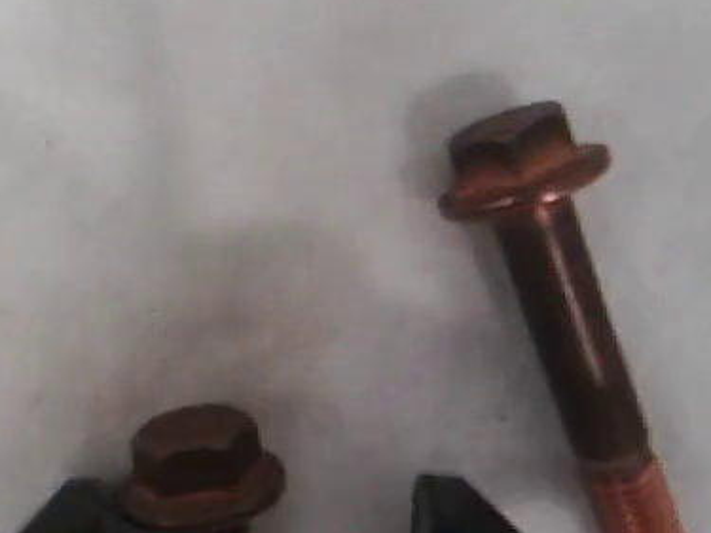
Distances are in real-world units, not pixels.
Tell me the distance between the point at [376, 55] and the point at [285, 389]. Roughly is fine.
5 cm

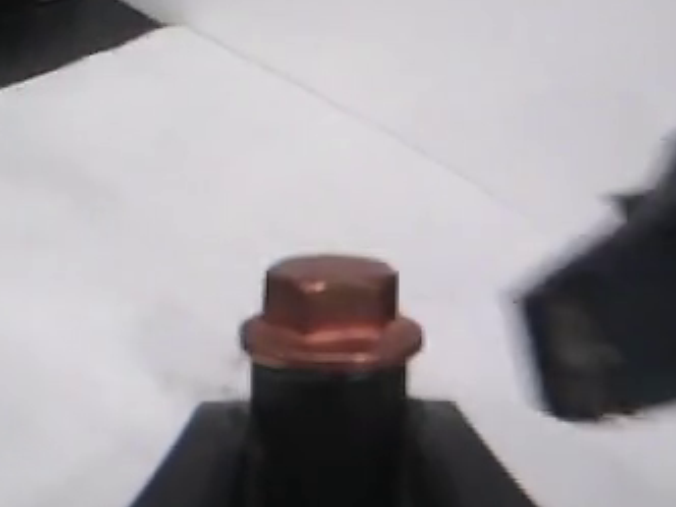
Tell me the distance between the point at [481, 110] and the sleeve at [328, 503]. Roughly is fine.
61 cm

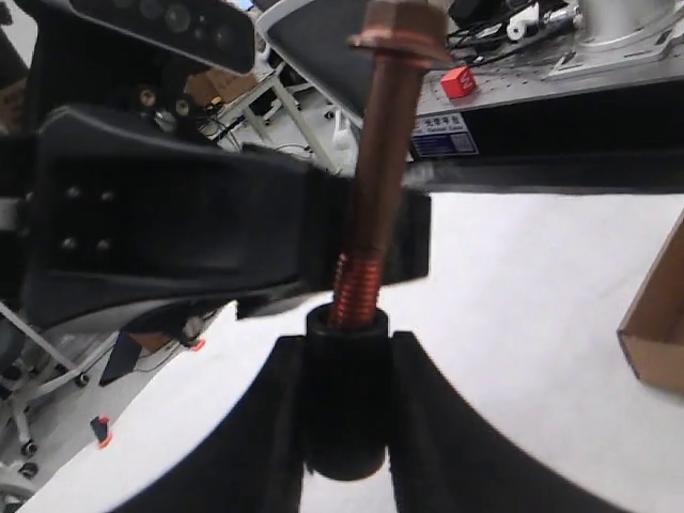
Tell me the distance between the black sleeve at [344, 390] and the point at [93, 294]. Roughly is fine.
6 cm

